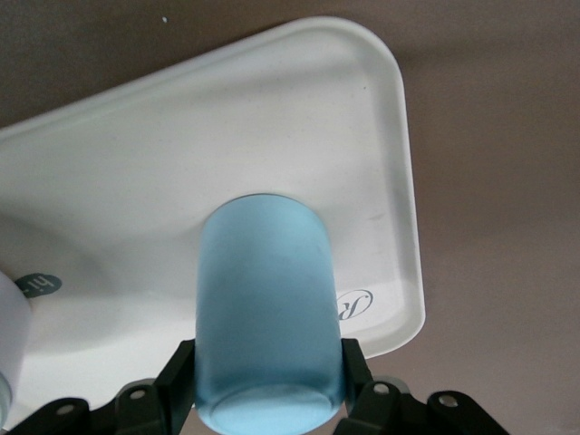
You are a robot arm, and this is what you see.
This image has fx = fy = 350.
depth reading for the light blue cup located at (265, 308): 12 cm
the cream tray located at (381, 109) camera range: 15 cm
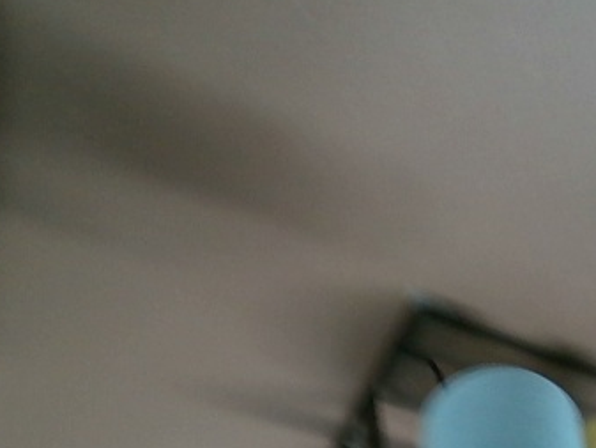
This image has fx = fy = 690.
depth reading for the surface at (9, 121): 34 cm
the surface at (565, 222) camera range: 35 cm
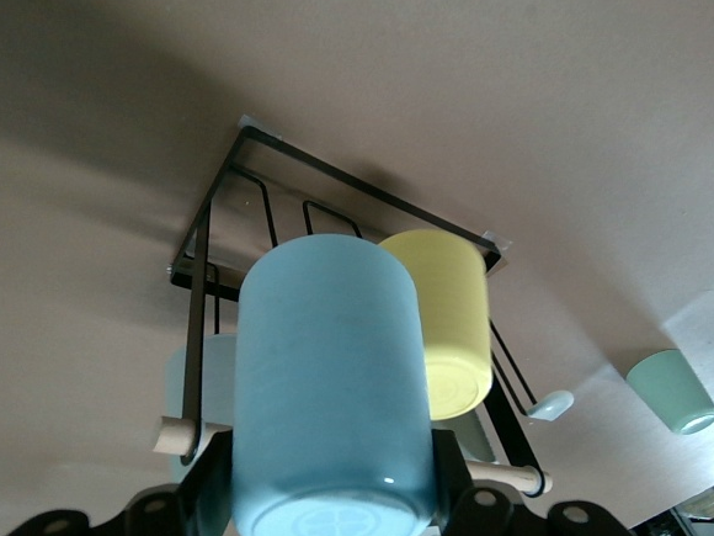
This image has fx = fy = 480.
depth reading for the light blue tapered plastic cup located at (332, 387): 12 cm
the surface at (555, 95) camera range: 32 cm
